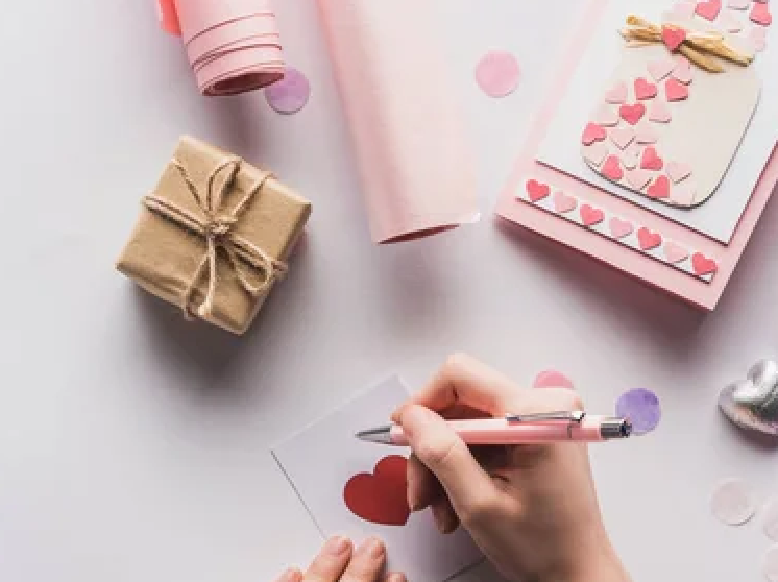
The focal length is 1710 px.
The span of the brown gift box at (213, 236) from edge to edge is 8.1 cm.
Measured across, the greeting card with hearts at (372, 491) comes to 11.0 cm.
In the real scene, the twine bow on gift box at (217, 234) and the pen clip at (547, 418) are separated by 20.6 cm, point to point.
Of the twine bow on gift box at (217, 234) and the pink pen at (520, 430), the object with the longer maximum extent is the pink pen.
Taking its longest dimension, the pen clip measures about 3.6 cm.
